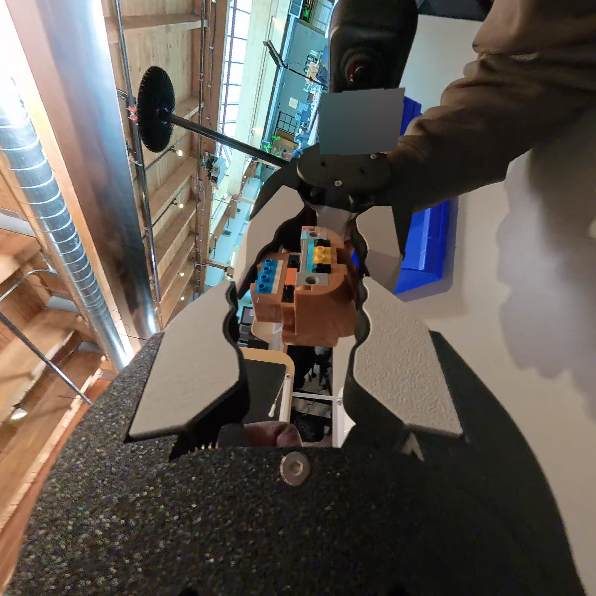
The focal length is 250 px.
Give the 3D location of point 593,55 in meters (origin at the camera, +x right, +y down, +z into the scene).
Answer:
(0.251, -0.205, 0.212)

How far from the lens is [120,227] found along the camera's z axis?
8.436ft

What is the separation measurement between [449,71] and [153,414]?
1.041 metres

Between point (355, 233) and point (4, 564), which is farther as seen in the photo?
point (4, 564)

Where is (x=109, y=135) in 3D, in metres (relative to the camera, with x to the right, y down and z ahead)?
(-1.444, -1.247, 1.918)

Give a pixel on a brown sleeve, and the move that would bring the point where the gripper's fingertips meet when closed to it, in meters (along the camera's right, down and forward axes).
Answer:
(483, 113), offset (0.187, -0.177, 0.107)

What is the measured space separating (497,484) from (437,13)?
57.88 inches

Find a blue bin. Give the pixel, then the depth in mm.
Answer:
[422,251], 418 mm

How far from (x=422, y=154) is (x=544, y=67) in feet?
0.392

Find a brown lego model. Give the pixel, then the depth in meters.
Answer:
[316, 309], 0.129 meters

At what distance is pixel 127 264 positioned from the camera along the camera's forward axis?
117.99 inches

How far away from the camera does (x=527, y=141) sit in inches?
10.46

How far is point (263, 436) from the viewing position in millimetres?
153

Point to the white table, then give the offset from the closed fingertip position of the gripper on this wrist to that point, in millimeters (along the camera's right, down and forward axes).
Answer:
(516, 225), offset (289, -86, 187)

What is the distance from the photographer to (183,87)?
482.4cm

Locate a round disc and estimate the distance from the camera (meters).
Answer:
(155, 103), 1.329 meters

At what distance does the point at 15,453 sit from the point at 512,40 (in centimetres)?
519.7

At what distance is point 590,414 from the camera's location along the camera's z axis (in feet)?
0.711

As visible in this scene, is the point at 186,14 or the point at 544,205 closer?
the point at 544,205

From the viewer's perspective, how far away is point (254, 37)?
4.998 m

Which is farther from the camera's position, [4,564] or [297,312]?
[4,564]

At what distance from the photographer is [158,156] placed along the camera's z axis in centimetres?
470.1
